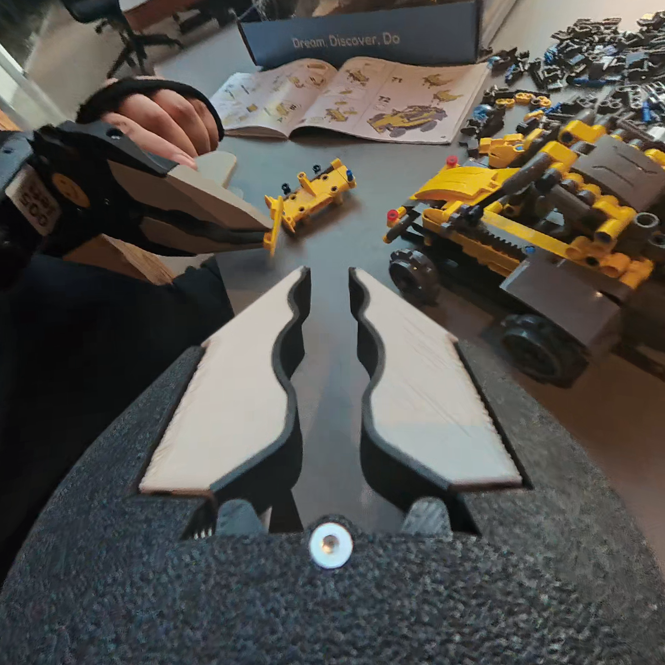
Q: Estimate, in the real 3D scene, the distance from pixel (14, 256) to pixel (563, 597). Reply in plain English.
A: Straight-line distance, pixel (14, 256) to pixel (563, 597): 289 mm.
Q: Distance between pixel (318, 399) and pixel (267, 99) please
Reply in plain English.
A: Taking depth into account, pixel (318, 399) and pixel (267, 99) are 383 mm apart.
Q: Depth-wise, which is further back, pixel (607, 515) or pixel (318, 399)? Reply in plain English.
A: In terms of distance to the camera, between pixel (607, 515) and pixel (318, 399) the larger belongs to pixel (318, 399).
Q: How much distance separates the camera from pixel (483, 258)? Reply in plain English.
A: The range from the camera to pixel (483, 258) is 202 mm.
Q: Work out whether pixel (267, 99) or pixel (14, 256) is the more distant one. Reply in plain English.
A: Between pixel (267, 99) and pixel (14, 256), the more distant from the lens is pixel (267, 99).
